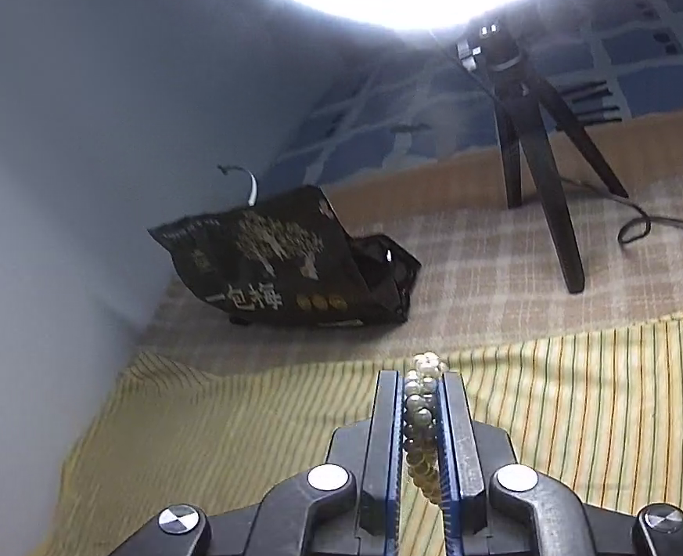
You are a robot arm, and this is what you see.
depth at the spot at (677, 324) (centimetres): 26.4
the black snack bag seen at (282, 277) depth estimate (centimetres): 42.6
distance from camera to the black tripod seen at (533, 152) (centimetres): 31.2
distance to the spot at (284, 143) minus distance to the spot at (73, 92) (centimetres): 36.8
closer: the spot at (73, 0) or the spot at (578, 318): spot at (578, 318)
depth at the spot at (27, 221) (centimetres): 50.7
